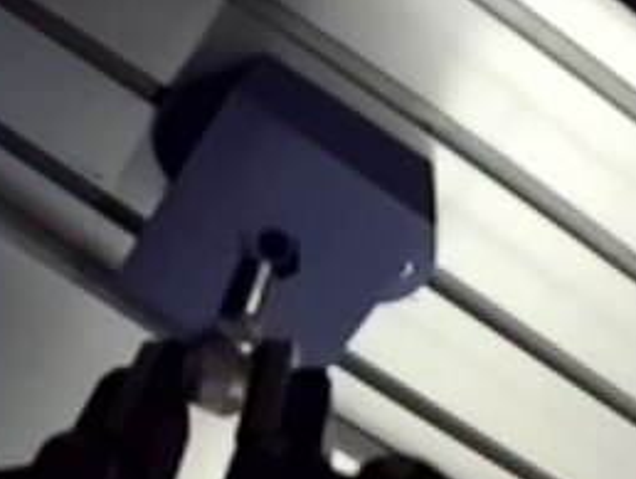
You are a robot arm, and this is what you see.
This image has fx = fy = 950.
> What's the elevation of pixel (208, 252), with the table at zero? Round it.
0.07 metres
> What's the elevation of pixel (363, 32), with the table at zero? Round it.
0.00 metres
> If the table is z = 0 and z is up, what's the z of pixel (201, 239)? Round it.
0.07 metres
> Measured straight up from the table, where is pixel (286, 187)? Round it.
0.07 metres
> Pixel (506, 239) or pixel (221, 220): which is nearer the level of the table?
pixel (506, 239)
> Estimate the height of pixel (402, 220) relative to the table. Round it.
0.07 metres
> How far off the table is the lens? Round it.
0.34 metres
